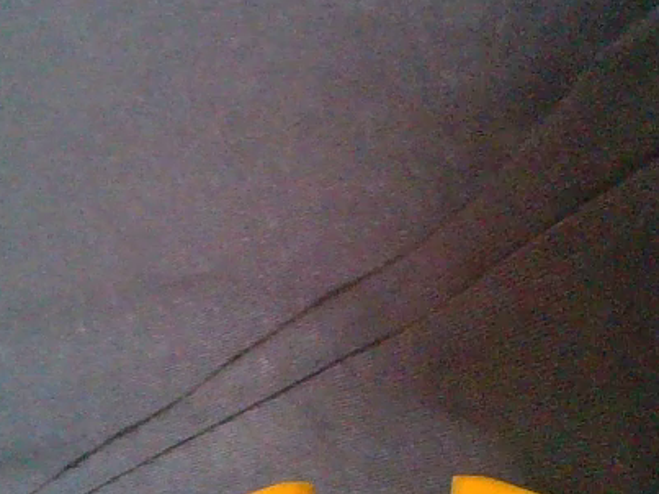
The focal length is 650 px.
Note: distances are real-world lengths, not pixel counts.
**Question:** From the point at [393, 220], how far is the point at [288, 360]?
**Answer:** approx. 1.5 inches

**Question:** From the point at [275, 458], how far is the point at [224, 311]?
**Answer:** approx. 1.3 inches

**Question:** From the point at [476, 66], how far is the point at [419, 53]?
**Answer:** approx. 0.5 inches

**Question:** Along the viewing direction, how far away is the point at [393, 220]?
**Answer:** approx. 4.7 inches

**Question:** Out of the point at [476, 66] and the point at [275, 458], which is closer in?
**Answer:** the point at [476, 66]

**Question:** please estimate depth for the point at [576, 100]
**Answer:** approx. 4.0 inches

